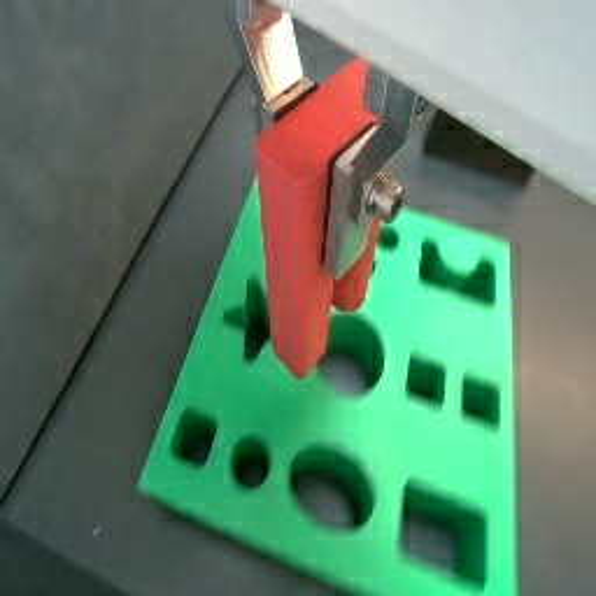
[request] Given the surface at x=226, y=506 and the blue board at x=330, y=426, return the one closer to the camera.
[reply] I don't see a blue board.
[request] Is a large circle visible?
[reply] yes
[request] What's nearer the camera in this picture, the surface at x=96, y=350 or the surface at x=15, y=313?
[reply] Closer: the surface at x=15, y=313
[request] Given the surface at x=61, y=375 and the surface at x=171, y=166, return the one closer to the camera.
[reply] Should be the surface at x=61, y=375.
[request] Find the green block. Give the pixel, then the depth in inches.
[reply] x=350, y=443, 9.5 inches
